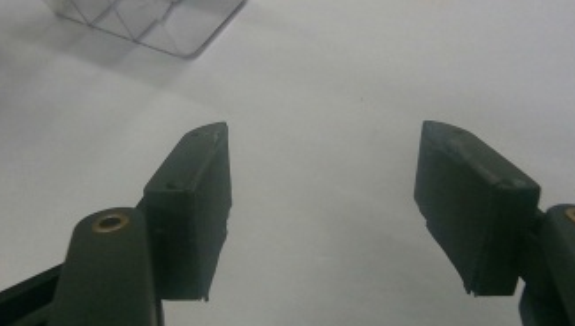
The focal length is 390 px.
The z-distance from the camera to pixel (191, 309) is 13.7 cm.
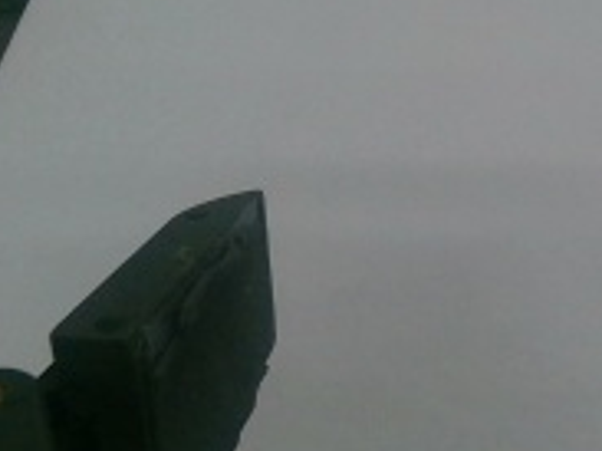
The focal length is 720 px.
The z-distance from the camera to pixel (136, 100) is 20.4 cm.
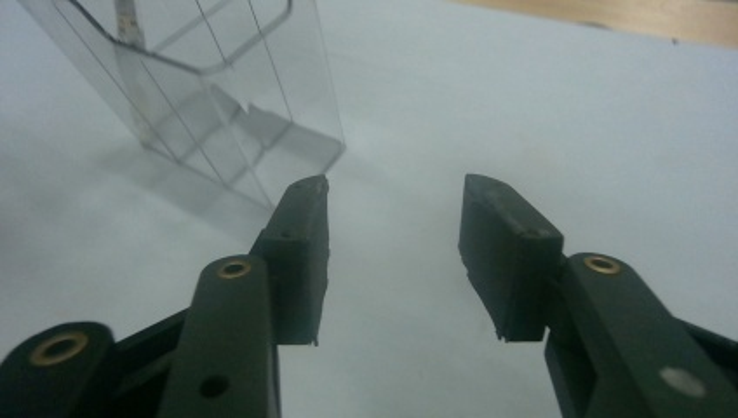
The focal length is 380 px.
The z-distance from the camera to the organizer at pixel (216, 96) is 13.5 cm.
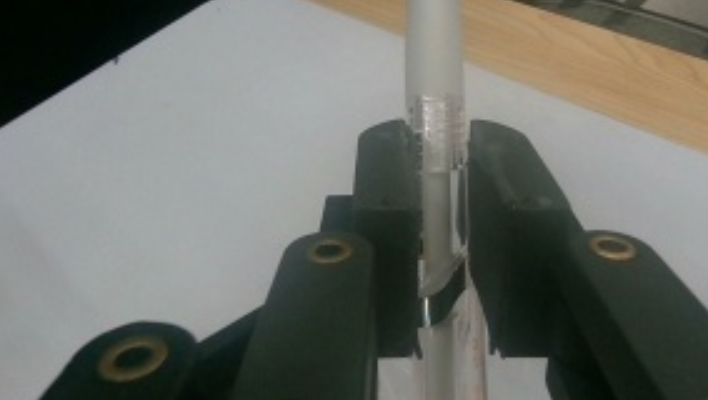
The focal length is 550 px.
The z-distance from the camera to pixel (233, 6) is 41.8 cm.
